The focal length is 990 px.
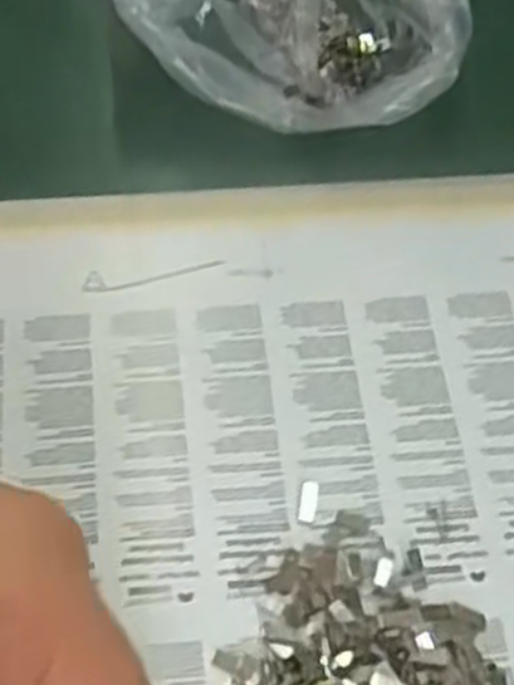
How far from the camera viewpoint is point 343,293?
1.376ft

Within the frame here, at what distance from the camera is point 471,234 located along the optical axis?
0.438 m

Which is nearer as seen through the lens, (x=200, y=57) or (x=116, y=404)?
(x=116, y=404)

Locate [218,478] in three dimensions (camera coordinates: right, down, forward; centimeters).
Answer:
(-1.5, 5.0, 37.9)

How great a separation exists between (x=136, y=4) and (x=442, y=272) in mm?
174

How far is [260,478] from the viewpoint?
1.251 ft

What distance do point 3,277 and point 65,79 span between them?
0.159 metres

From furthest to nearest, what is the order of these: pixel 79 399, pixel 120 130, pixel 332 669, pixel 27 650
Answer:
pixel 120 130
pixel 79 399
pixel 332 669
pixel 27 650

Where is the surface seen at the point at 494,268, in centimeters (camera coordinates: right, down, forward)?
(10.1, -3.2, 43.2)

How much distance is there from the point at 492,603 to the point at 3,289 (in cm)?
22.2

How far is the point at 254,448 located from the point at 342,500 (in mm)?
38

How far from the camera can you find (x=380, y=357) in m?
0.409

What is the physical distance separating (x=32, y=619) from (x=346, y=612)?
0.200 m

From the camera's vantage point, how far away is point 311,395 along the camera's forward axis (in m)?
0.399

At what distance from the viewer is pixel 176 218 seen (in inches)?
16.97

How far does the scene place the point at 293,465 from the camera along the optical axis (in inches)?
15.14

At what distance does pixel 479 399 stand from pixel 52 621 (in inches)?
10.37

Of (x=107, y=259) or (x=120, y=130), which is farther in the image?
(x=120, y=130)

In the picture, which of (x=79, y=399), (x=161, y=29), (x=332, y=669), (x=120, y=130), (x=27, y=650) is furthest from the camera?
(x=120, y=130)

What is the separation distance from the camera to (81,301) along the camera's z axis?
40.6cm

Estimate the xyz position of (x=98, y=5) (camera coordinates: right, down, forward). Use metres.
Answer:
(-0.081, -0.172, 0.490)

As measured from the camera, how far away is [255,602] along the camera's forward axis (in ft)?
1.176

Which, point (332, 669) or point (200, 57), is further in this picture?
point (200, 57)
